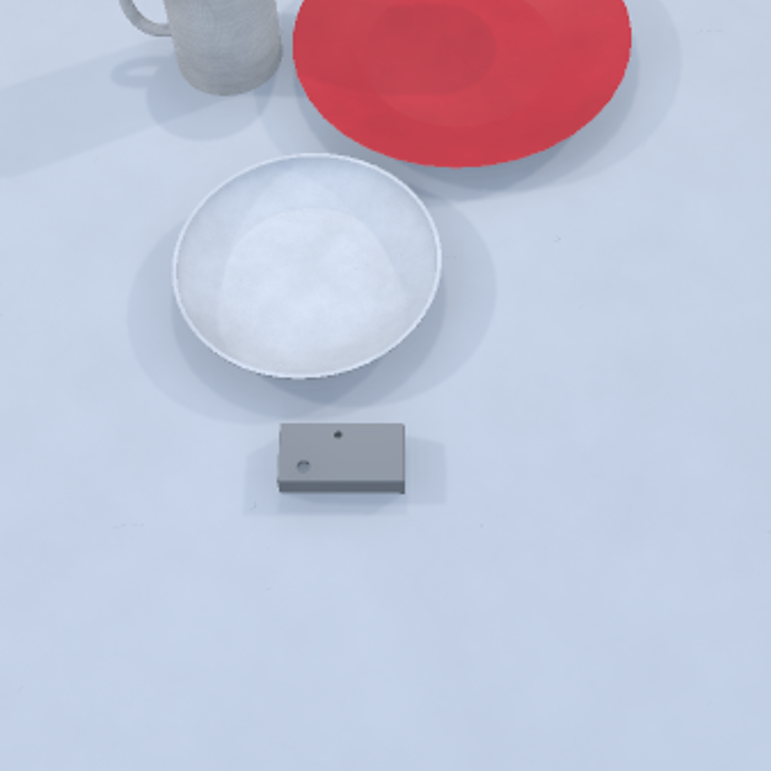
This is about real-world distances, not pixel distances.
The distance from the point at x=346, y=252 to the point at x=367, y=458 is 16.8 cm.
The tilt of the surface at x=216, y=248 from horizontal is 25°.
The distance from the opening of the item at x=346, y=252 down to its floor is 2.2 cm.
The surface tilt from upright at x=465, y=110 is 90°.
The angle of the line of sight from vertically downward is 29°.
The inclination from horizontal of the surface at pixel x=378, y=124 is 22°.
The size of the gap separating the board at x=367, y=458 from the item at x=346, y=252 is 2.9 cm.
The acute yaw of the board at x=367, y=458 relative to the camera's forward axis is 87°.
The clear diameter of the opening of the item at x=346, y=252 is 17.8 cm.
